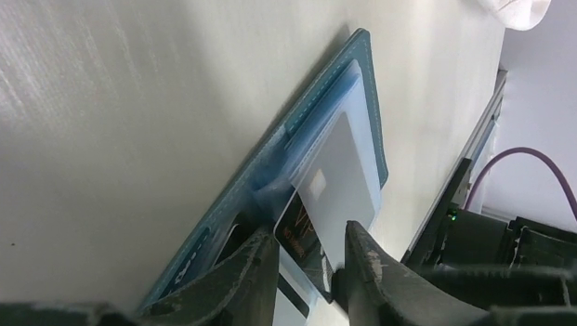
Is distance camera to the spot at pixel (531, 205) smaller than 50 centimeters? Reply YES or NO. NO
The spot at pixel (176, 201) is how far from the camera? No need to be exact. about 11 centimeters
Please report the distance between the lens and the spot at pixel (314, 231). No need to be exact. about 16 centimeters
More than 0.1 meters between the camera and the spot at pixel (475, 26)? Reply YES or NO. YES
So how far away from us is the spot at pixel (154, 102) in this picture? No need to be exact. about 10 centimeters
